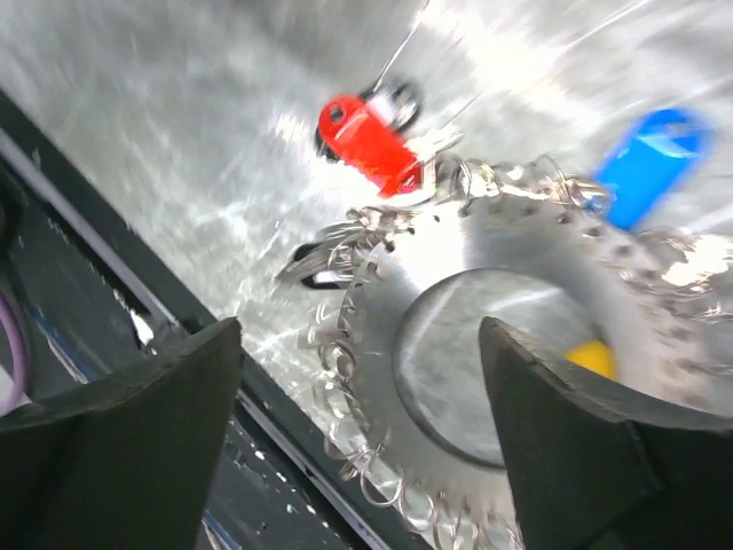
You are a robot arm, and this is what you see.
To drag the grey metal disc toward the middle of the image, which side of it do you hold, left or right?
Left.

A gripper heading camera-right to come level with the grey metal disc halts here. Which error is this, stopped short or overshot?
Stopped short.

